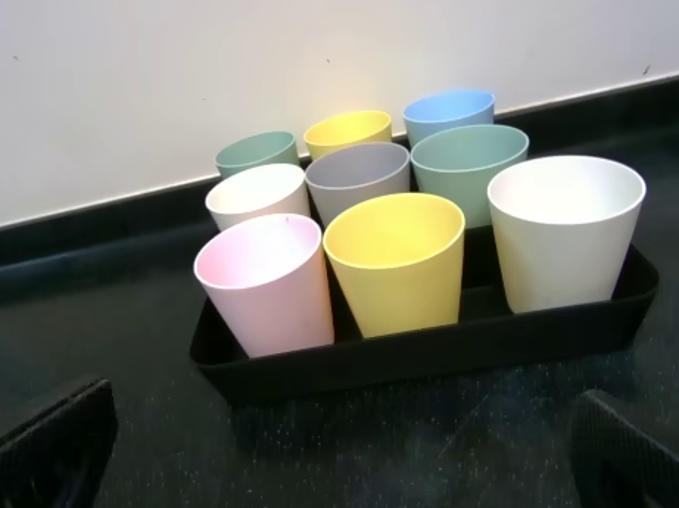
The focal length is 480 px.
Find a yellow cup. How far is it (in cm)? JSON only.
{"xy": [393, 240], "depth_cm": 30.1}
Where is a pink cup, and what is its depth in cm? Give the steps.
Pixel: (276, 249)
Edges: (252, 220), (275, 352)
Size in pixels = √((275 - 252)² + (352 - 220)²) = 134 px
Physical size ≈ 8.4 cm
Depth = focal length · physical size / size in pixels = 480 · 8.4 / 134 = 30.1 cm
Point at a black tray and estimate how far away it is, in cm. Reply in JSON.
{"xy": [495, 337], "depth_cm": 25.3}
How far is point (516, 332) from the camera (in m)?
0.250
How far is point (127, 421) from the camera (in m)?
0.304
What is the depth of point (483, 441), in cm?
23.7
